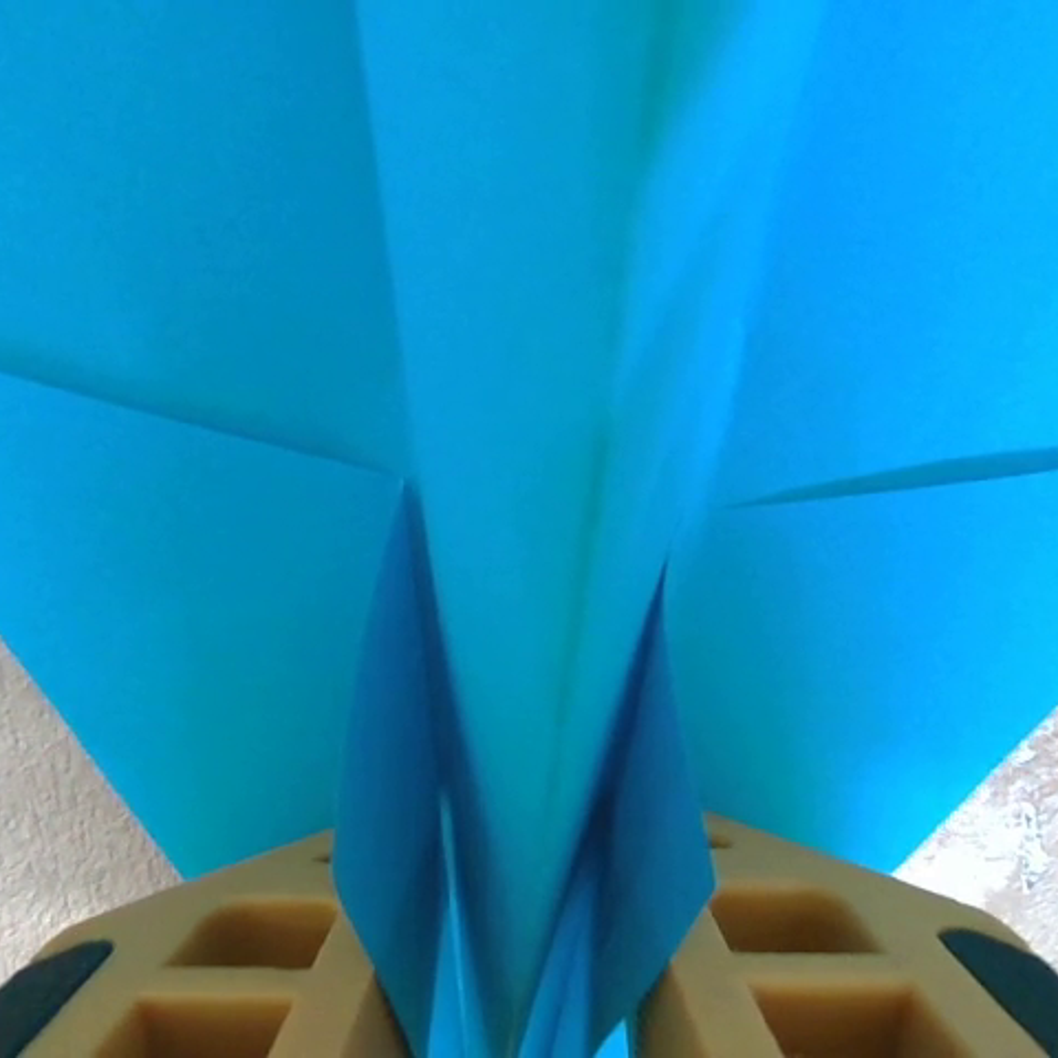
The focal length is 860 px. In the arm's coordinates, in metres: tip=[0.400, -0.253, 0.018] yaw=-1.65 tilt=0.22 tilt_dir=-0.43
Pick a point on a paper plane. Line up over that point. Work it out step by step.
Paper plane: at (538, 441)
Where the gripper would land: (516, 837)
Offset right in the picture ≈ 0.002 m
Offset up in the picture ≈ 0.044 m
Picture right, in the arm's axes = (cos(yaw), sin(yaw)) = (cos(-1.65), sin(-1.65)) = (-0.079, -0.997)
Picture up, in the arm's axes = (-sin(yaw), cos(yaw)) = (0.997, -0.079)
Move = offset right · picture right + offset up · picture up = 0.002 · (-0.079, -0.997) + 0.044 · (0.997, -0.079) = (0.044, -0.005) m
Target = tip + move = (0.400, -0.253) + (0.044, -0.005) = (0.444, -0.258) m
Distance to move = √(0.044² + (-0.005)²) = 0.044 m
Lined up to begin with (within 0.02 m)? 0.044 ≥ 0.02, so no
